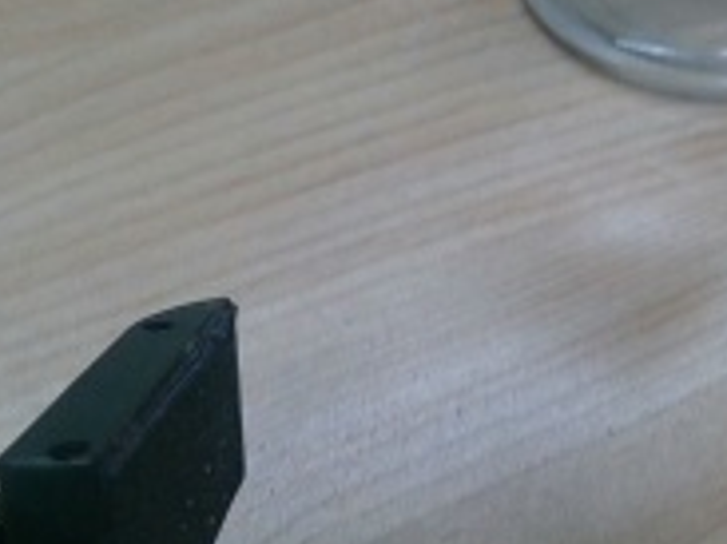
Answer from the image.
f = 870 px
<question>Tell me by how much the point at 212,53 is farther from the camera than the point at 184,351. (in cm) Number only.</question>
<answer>9.7</answer>
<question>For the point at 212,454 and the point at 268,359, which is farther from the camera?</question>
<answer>point at 268,359</answer>
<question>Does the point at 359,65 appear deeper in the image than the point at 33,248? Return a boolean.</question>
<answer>True</answer>
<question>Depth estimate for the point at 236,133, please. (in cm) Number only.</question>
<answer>16.9</answer>
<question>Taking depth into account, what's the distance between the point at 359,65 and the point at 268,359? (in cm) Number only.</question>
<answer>7.2</answer>
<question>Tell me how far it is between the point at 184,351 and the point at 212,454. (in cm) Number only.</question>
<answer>1.2</answer>
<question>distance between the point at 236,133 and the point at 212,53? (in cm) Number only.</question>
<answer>2.4</answer>
